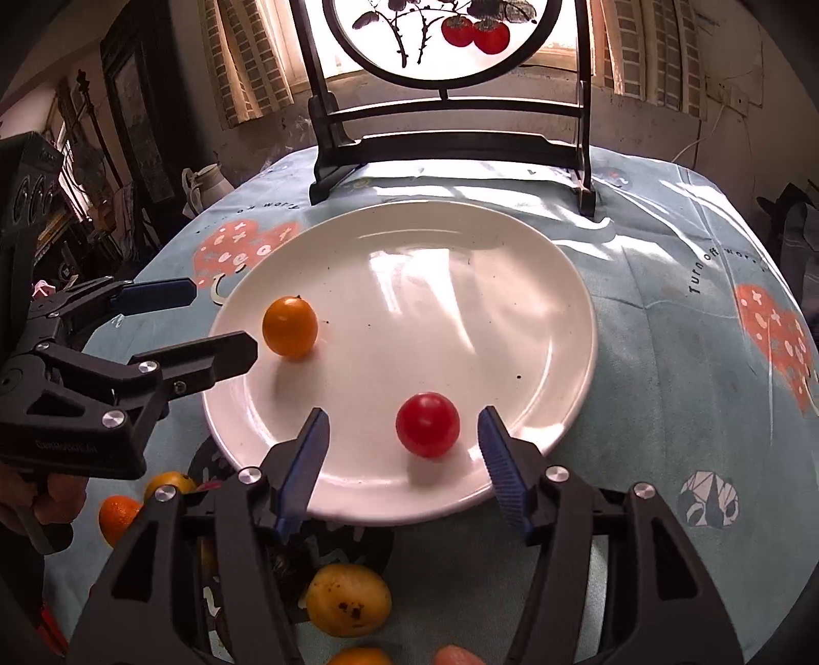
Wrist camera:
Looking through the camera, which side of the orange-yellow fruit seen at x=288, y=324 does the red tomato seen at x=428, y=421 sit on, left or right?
right
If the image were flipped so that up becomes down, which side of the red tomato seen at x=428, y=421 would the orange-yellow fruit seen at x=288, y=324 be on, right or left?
left
